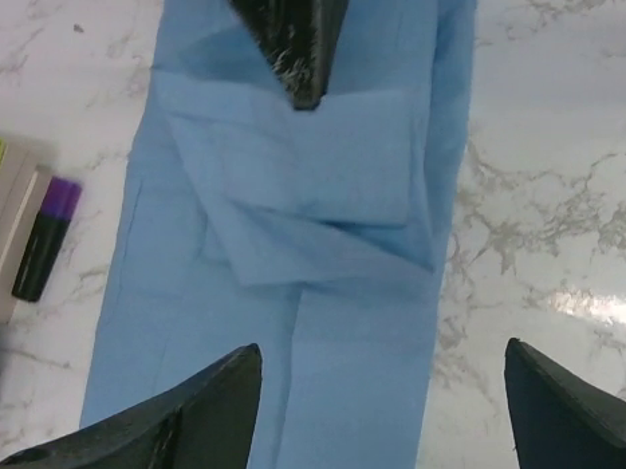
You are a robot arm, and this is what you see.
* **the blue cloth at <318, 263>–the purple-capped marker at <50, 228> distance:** 0.25 metres
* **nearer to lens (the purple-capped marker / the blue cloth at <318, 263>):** the blue cloth
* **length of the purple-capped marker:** 0.10 metres
